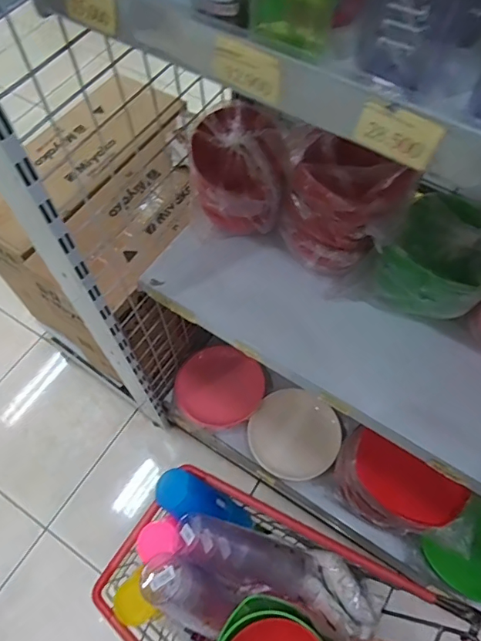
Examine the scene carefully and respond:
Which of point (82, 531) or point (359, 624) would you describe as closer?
point (359, 624)

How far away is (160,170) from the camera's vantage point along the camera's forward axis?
1.046 metres

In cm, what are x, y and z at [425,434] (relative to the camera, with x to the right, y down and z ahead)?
(27.3, 16.8, 68.2)

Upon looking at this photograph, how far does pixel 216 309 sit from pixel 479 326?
407 millimetres

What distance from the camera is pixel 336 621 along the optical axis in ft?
2.238

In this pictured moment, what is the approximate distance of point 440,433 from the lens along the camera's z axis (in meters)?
0.682

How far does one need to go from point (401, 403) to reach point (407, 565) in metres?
0.550

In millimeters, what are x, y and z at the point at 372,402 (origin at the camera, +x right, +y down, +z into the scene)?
(205, 127, 719)

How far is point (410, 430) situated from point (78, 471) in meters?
1.000

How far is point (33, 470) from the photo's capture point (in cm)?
130.3

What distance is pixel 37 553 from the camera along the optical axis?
1.203 meters

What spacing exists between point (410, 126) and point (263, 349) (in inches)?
19.85

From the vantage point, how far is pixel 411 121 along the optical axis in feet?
0.948

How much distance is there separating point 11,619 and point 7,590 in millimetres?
68

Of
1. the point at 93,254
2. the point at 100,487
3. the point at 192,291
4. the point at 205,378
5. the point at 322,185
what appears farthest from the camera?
the point at 100,487

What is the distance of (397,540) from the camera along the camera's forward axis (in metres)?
1.061

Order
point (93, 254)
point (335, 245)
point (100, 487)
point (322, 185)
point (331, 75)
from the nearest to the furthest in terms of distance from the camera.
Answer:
1. point (331, 75)
2. point (322, 185)
3. point (335, 245)
4. point (93, 254)
5. point (100, 487)

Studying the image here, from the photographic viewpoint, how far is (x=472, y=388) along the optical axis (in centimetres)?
70.6

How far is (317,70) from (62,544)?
1.304 metres

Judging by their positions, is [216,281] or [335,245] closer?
[335,245]

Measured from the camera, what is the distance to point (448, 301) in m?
0.667

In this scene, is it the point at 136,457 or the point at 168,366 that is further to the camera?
the point at 136,457

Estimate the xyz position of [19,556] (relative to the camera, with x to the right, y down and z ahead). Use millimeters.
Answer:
(-581, 621, 1205)
